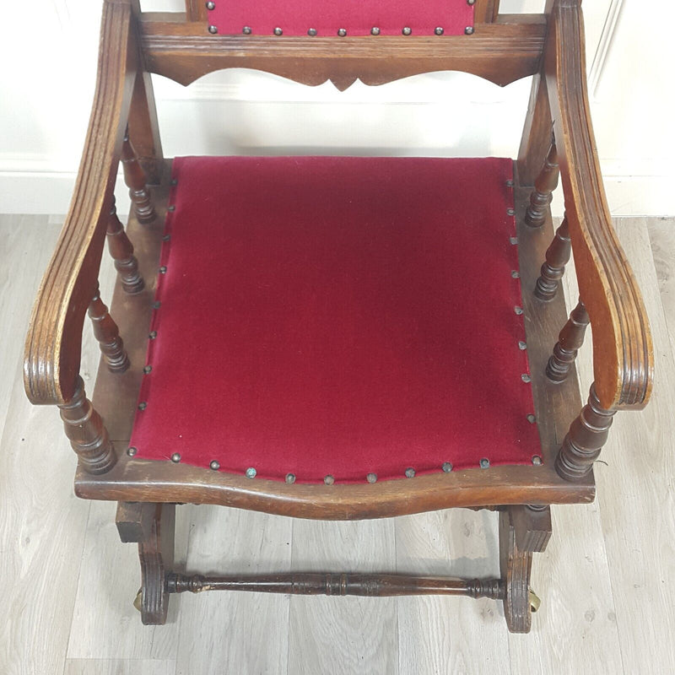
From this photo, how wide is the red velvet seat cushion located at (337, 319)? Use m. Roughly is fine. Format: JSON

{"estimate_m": 0.4}

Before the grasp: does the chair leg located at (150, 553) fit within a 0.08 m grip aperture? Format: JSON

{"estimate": true}

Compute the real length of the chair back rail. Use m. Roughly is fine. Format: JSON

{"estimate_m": 0.4}

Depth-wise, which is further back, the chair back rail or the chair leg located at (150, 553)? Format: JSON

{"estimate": "chair leg"}

